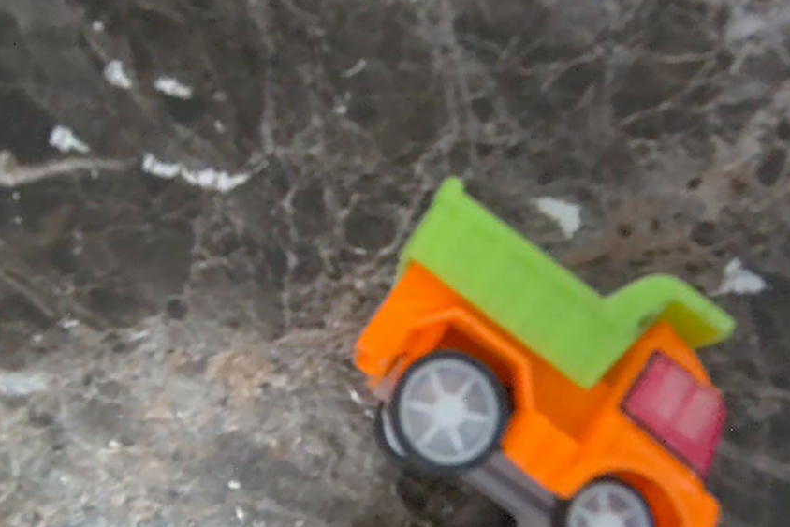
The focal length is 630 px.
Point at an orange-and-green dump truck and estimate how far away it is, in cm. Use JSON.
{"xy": [541, 386], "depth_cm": 7.4}
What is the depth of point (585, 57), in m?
0.10
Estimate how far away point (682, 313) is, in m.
0.07
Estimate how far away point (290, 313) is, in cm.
10.1
